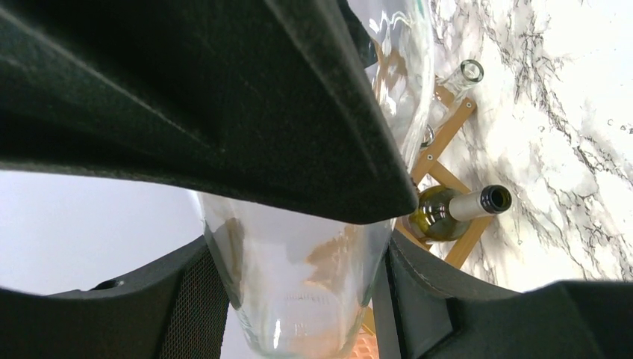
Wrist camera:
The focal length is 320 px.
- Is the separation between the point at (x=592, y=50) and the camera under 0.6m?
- yep
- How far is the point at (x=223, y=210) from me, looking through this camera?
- approx. 0.078m
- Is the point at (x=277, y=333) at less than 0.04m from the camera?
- nope
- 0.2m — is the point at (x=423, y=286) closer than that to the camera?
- yep
